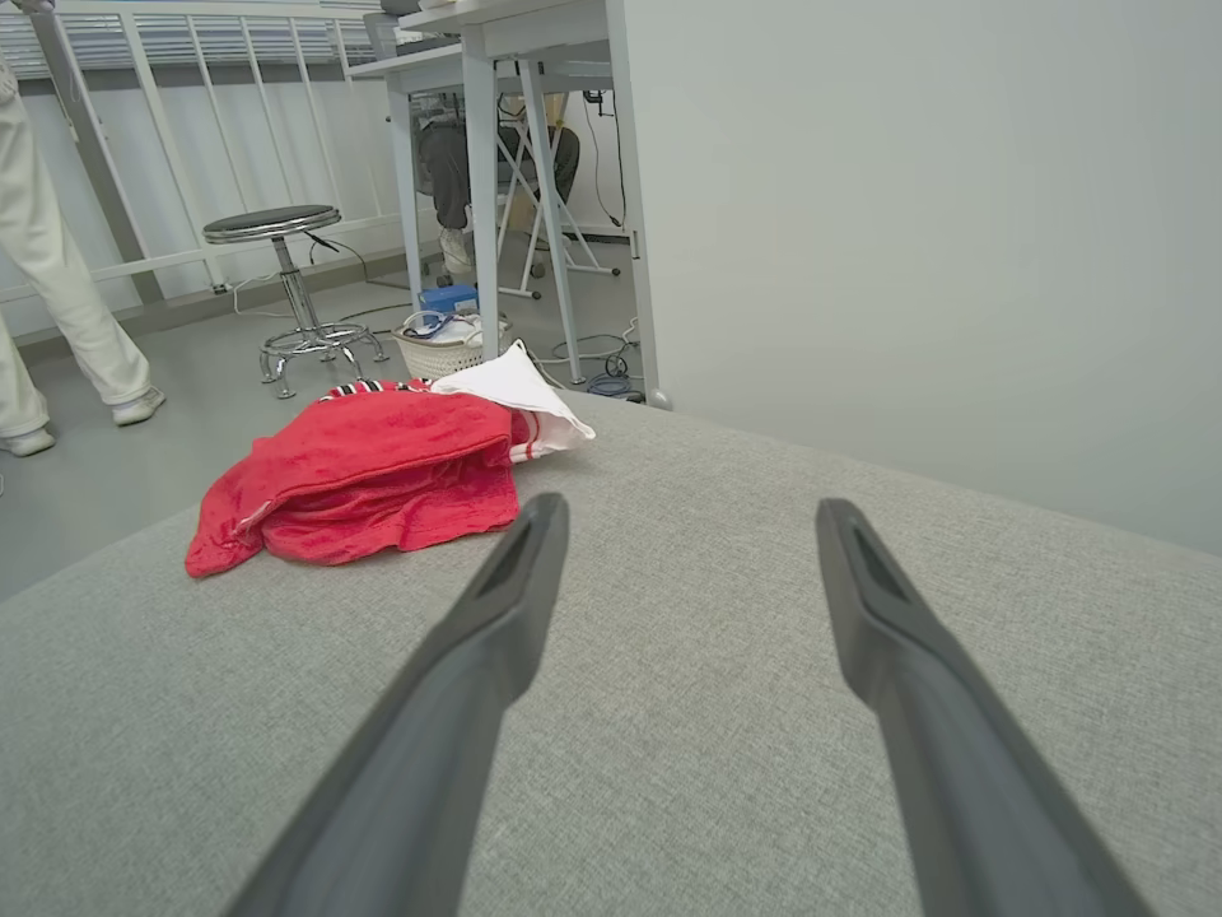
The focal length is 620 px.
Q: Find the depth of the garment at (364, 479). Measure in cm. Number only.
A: 37
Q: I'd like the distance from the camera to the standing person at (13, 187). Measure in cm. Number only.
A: 138
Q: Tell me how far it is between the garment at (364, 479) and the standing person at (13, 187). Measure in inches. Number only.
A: 71
